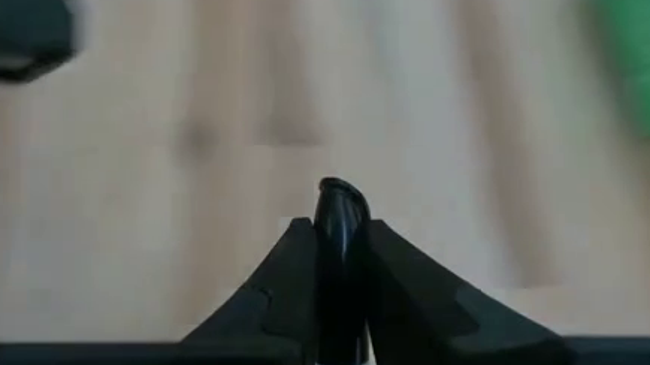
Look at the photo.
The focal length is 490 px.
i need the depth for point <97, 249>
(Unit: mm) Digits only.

238

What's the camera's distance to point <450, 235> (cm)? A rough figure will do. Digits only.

28

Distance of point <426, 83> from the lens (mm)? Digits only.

305

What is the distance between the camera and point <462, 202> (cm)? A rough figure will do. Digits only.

29

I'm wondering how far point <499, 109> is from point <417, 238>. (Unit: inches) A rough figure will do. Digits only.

4

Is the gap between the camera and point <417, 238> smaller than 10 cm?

no

